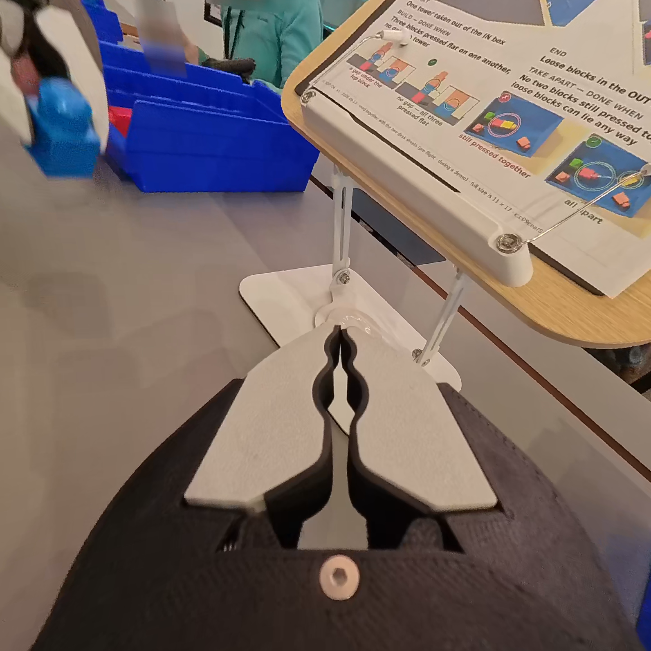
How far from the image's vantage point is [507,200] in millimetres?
192

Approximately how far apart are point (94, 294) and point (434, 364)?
1.081ft

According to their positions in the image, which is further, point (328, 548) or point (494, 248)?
point (328, 548)

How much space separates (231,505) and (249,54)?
1564 mm

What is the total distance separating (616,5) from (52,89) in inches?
14.08

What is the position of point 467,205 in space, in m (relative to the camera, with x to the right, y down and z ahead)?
(0.077, -0.063, 0.178)

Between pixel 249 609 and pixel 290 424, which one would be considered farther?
pixel 290 424

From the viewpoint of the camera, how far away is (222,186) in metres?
0.495

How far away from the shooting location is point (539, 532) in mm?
56

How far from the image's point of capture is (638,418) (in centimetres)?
40.4

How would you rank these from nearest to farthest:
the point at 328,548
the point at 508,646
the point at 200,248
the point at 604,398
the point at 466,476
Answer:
the point at 508,646 < the point at 466,476 < the point at 328,548 < the point at 200,248 < the point at 604,398

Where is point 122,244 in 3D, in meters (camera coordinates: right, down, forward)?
(-0.205, -0.080, 0.351)

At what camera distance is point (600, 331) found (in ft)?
0.499

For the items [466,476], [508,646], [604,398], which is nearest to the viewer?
[508,646]

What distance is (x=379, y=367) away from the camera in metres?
0.101

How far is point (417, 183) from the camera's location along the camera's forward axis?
0.631 feet

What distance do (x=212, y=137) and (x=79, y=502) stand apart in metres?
0.413

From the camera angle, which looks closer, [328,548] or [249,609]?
[249,609]

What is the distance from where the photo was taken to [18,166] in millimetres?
396

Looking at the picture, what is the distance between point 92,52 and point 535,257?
13.59 inches

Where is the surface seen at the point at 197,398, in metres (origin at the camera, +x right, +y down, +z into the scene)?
(-0.095, 0.056, 0.248)

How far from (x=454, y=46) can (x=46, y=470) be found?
384 millimetres

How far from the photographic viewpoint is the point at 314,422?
0.266 feet
